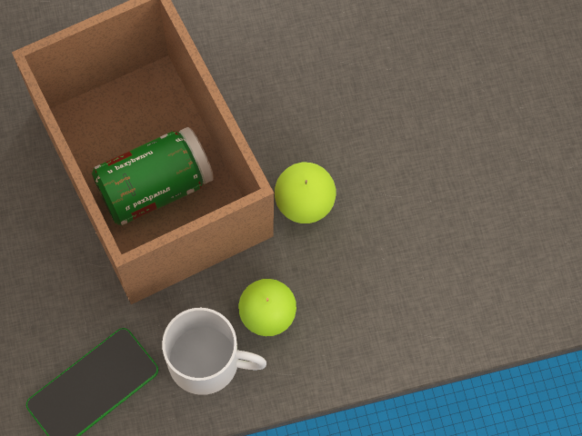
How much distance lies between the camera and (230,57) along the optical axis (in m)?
1.769

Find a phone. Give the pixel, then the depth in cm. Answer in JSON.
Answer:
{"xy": [93, 386], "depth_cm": 161.9}

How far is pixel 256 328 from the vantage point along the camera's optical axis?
1606 mm

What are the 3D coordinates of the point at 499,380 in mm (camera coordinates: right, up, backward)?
(364, -283, -2301)

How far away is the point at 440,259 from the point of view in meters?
1.686

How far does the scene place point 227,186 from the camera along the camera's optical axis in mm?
1708

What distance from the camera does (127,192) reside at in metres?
1.623

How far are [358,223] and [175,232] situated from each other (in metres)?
0.288

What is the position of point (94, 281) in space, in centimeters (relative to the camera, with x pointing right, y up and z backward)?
(-24.9, -8.0, -166.9)

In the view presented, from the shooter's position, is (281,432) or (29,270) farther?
(281,432)

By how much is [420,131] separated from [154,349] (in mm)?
451

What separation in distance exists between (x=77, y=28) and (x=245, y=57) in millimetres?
265

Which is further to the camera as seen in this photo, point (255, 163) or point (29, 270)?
point (29, 270)

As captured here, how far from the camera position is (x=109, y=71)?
1723 millimetres

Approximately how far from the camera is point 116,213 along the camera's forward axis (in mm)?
1628

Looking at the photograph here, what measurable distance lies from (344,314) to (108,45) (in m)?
0.450

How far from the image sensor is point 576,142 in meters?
1.740

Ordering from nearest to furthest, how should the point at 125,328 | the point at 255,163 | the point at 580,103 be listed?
the point at 255,163 → the point at 125,328 → the point at 580,103
